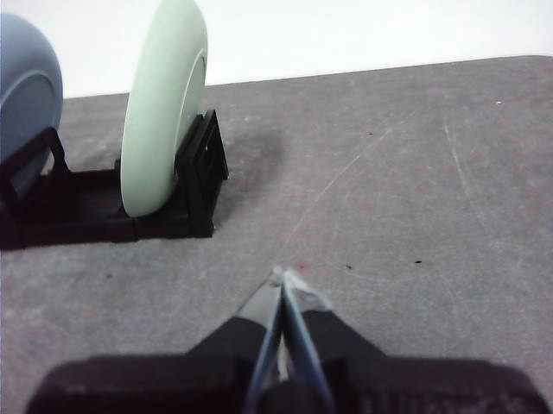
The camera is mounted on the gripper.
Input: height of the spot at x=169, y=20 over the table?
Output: 7.0 inches
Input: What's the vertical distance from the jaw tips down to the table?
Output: 4.7 inches
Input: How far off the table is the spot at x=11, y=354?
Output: 0.0 inches
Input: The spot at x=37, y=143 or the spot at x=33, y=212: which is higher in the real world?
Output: the spot at x=37, y=143
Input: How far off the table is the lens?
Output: 8.5 inches
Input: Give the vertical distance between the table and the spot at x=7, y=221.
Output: 1.2 inches
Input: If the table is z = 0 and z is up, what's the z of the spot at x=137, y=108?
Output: 5.2 inches
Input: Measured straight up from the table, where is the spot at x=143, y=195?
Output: 2.5 inches
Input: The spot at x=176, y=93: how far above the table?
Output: 5.2 inches
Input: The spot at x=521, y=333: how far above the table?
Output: 0.0 inches
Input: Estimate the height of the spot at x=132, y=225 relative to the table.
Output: 0.7 inches
